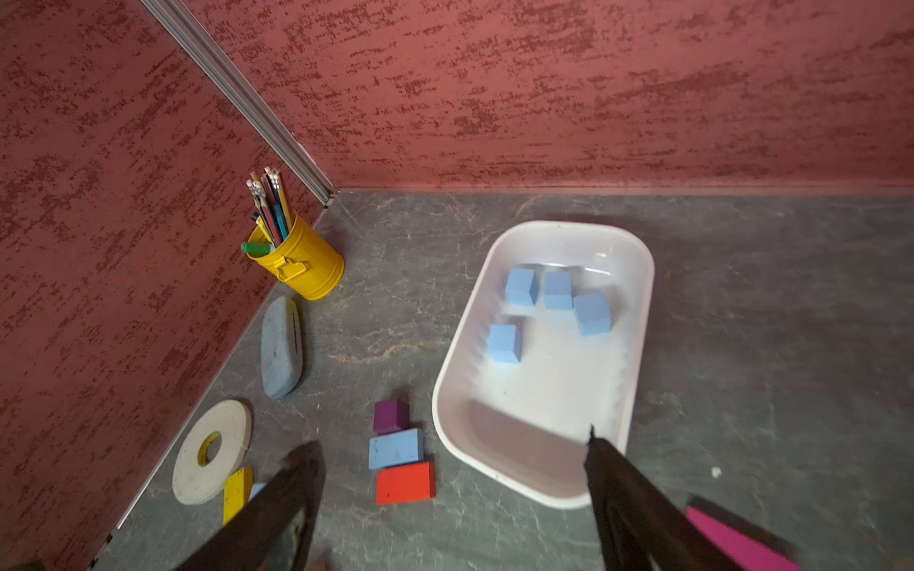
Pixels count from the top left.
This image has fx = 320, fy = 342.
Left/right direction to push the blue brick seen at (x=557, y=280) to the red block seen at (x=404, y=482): left.
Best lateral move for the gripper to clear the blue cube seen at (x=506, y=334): left.
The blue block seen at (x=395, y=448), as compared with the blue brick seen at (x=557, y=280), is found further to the left in the image.
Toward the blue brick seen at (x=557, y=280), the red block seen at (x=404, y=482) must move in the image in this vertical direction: up.
